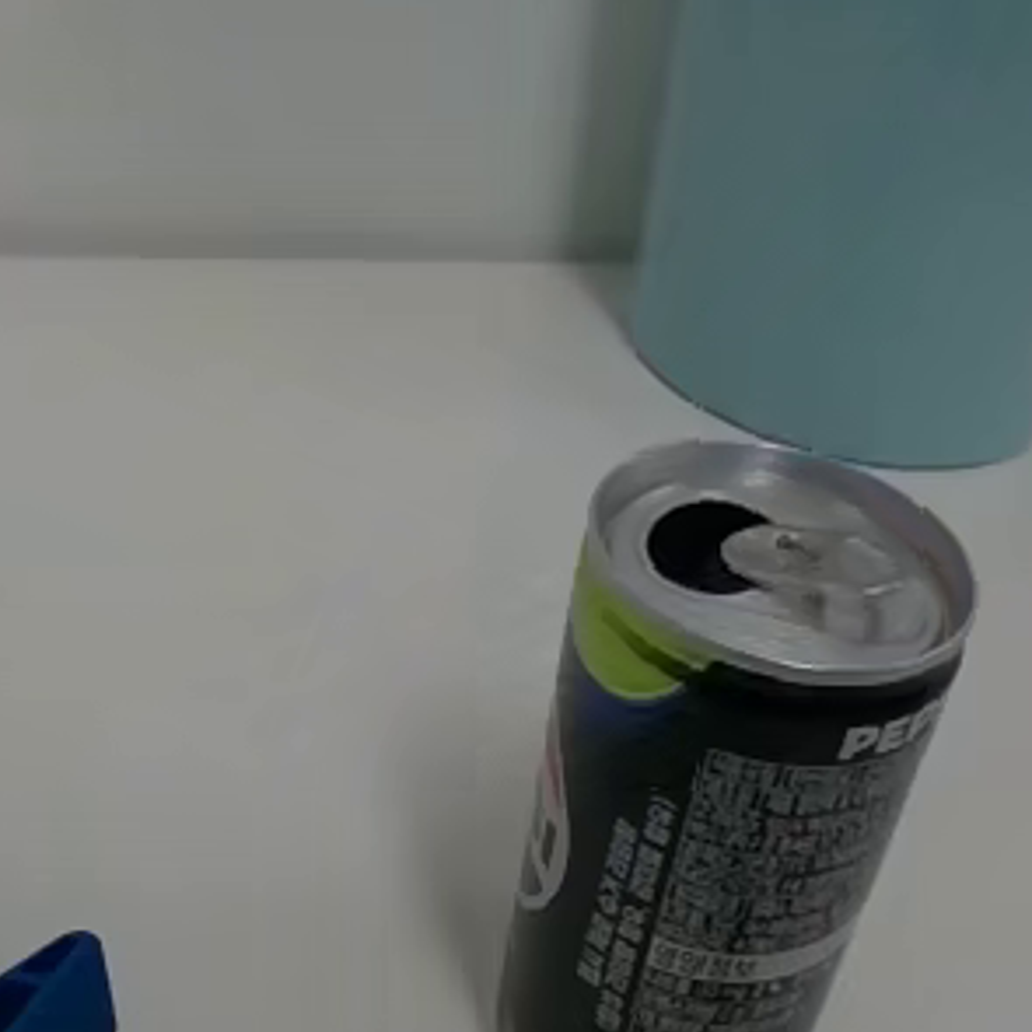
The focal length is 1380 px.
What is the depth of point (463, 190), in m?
0.485
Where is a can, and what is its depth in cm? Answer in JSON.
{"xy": [746, 694], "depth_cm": 16.3}
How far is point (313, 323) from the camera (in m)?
0.440
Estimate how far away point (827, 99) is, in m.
0.372
